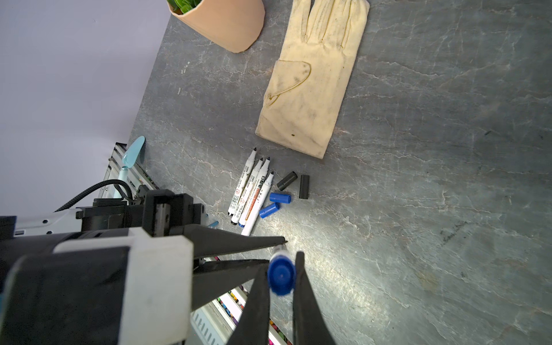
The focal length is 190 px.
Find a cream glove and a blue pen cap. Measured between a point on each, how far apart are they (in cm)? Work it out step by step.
Cream glove: at (311, 73), depth ≈ 30.9 cm
Blue pen cap: at (273, 207), depth ≈ 31.2 cm
Offset in the image plane ≈ 21.0 cm
Depth offset = 31.2 − 30.9 = 0.3 cm
Total distance = √(offset in the image plane² + depth offset²) = √(21.0² + 0.3²) = 21.0 cm
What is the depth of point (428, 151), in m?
0.231
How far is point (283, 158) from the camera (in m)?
0.325
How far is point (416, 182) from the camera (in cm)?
23.4
